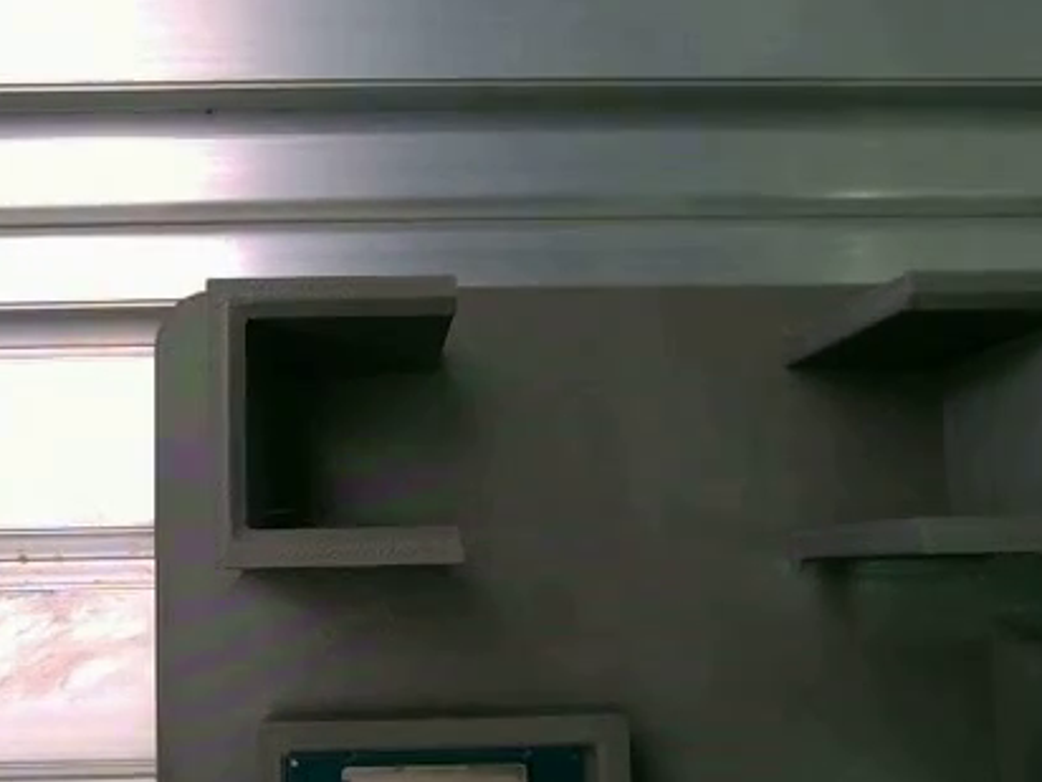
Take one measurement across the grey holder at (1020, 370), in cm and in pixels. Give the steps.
Actual span ≈ 3.8 cm
Opposite edges: (972, 275), (980, 553)
Span in pixels = √((980 - 972)² + (553 - 275)²) = 278 px
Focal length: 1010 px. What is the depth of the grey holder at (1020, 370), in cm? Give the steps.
Depth = focal length × actual span / span in pixels = 1010 × 3.8 / 278 = 13.8 cm
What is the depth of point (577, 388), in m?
0.17
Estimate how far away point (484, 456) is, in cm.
17.0
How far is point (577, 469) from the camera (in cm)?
17.0
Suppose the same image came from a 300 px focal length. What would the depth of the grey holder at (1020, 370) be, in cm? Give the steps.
Depth = focal length × actual span / span in pixels = 300 × 3.8 / 278 = 4.1 cm
